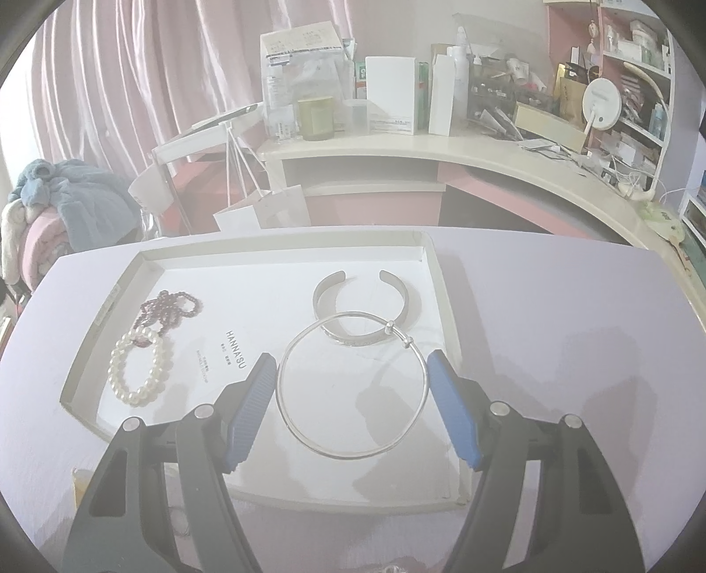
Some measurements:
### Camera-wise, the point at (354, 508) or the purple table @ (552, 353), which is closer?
The point at (354, 508)

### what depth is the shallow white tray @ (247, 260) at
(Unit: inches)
~9.1 inches

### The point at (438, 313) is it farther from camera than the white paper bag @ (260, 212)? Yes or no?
No

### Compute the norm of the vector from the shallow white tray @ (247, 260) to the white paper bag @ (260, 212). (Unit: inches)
~11.9 inches

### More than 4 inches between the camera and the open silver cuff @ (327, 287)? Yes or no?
Yes

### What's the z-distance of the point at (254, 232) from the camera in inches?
~10.2 inches

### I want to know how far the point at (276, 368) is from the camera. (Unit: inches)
~4.4 inches

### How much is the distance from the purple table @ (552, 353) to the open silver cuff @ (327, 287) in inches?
~6.9 inches

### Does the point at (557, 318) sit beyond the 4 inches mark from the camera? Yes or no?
Yes

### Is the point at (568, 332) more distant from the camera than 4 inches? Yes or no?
Yes

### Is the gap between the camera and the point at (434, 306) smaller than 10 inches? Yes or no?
Yes

